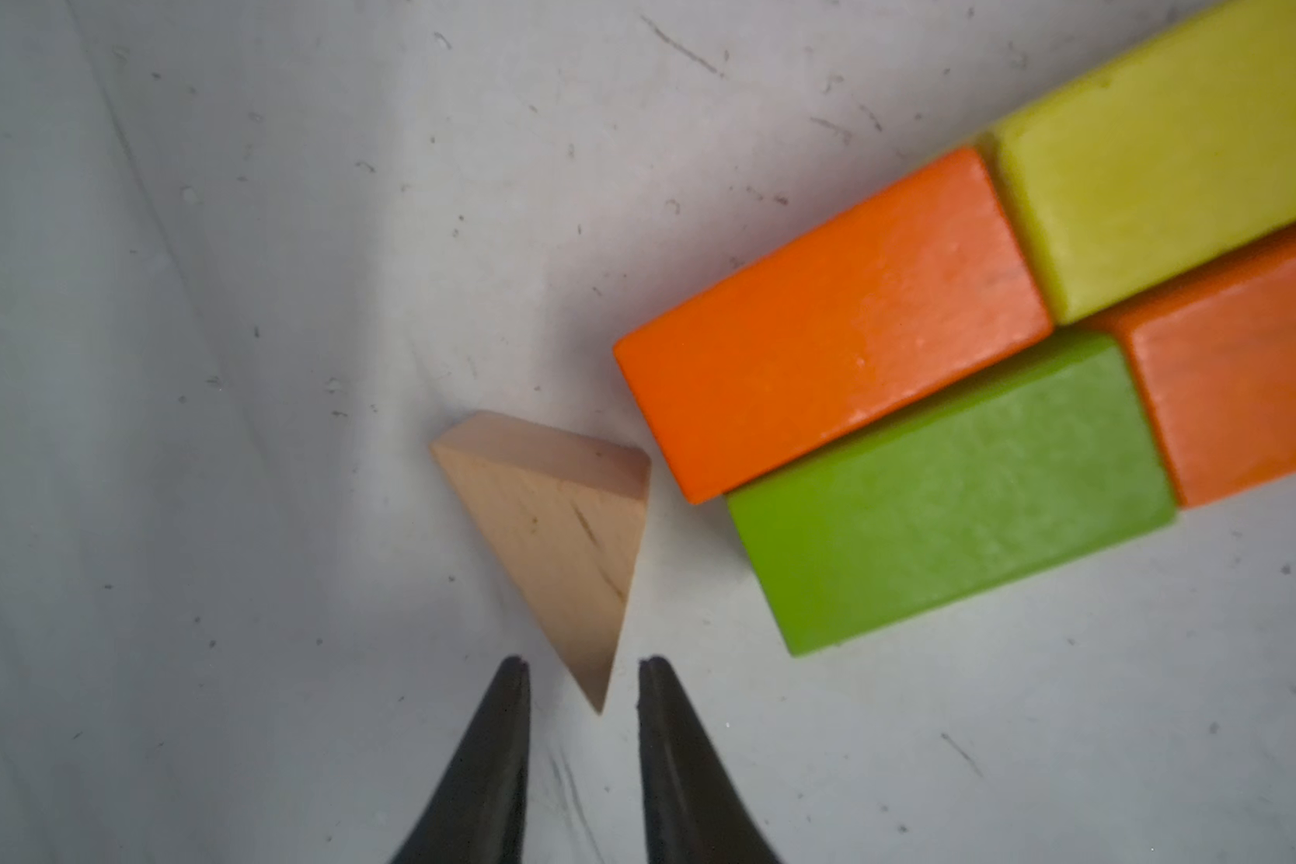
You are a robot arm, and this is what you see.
Give me the width of the orange block at column 894, row 298, please. (Unit: centimetres) Digits only. 2.9
Estimate the camera's range to the orange block at column 894, row 298. (Unit: centimetres) Digits only. 7.9
Depth reading at the tan triangle at column 552, row 489, in centimetres? Digits only. 9.2
